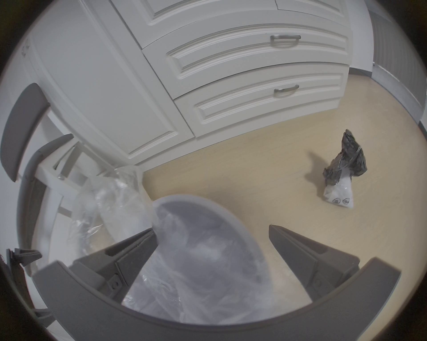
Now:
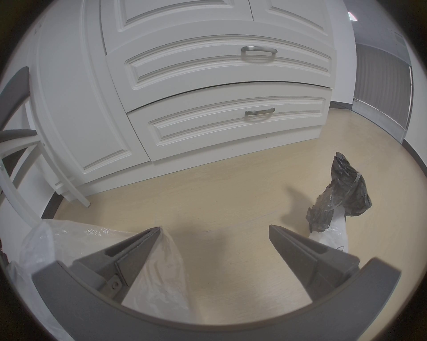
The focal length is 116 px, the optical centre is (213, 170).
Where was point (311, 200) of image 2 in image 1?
[327, 163]
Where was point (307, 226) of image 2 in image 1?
[323, 181]
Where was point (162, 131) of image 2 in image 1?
[206, 111]
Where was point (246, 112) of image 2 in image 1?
[275, 90]
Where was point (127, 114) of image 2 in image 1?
[173, 100]
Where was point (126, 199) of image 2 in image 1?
[175, 171]
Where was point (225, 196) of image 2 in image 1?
[261, 160]
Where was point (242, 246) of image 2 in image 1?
[278, 195]
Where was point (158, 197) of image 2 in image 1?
[206, 165]
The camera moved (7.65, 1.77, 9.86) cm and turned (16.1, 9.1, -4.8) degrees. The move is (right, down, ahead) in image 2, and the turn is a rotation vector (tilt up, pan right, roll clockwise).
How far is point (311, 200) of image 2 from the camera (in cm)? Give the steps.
In image 1: (327, 163)
Lens distortion: too large to triangulate
Depth by eye ≈ 25.9 cm
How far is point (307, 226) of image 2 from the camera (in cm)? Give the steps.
In image 1: (323, 181)
Lens distortion: too large to triangulate
Depth by eye ≈ 21.4 cm
